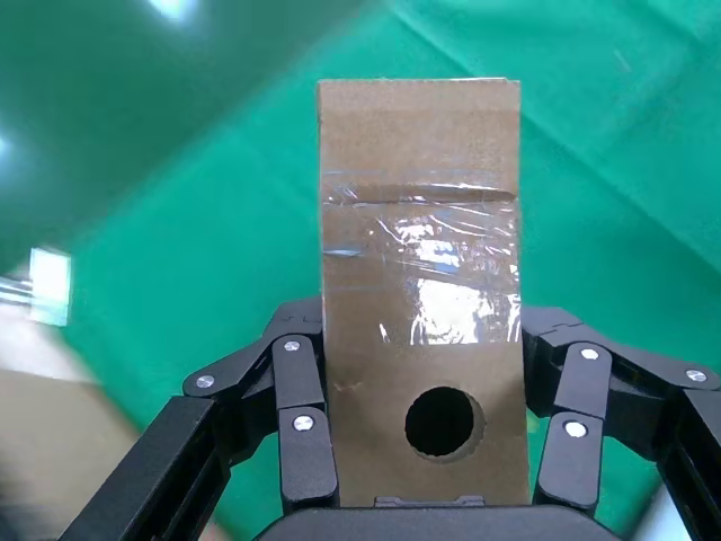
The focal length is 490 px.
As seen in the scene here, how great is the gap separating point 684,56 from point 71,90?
2.454 feet

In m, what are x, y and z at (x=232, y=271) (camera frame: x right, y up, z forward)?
(-0.131, -0.001, 0.508)

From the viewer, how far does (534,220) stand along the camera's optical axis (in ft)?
1.821

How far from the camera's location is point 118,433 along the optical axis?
1.511 feet

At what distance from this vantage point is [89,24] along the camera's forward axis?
559mm

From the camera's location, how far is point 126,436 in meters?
0.463

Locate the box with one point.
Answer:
(419, 224)

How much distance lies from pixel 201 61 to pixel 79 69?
13.1 cm

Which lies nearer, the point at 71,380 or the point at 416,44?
the point at 71,380

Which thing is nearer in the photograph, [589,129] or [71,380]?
[71,380]

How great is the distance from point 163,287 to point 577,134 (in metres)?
0.503

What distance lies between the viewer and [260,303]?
0.503 meters

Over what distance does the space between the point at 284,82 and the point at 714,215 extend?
1.756ft

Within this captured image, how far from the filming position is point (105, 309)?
19.10 inches

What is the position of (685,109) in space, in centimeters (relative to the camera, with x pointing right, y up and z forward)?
(41.2, 20.4, 61.1)

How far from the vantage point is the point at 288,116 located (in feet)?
1.826

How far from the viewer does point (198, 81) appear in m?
0.555
